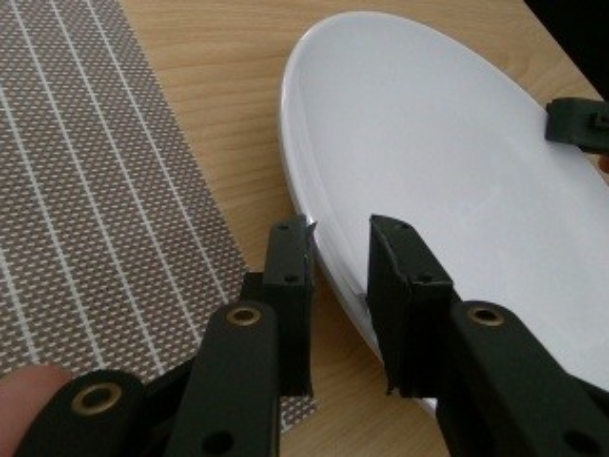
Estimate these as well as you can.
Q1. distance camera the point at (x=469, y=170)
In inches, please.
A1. Approx. 8.2 in

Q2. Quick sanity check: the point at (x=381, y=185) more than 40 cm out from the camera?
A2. No

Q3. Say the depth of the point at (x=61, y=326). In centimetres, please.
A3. Approx. 10.3 cm

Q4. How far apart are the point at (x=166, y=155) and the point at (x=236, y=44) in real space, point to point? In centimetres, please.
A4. Approx. 7.7 cm

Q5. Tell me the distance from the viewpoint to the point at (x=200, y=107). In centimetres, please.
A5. Approx. 15.9 cm

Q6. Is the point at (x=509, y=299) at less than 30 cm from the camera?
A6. Yes

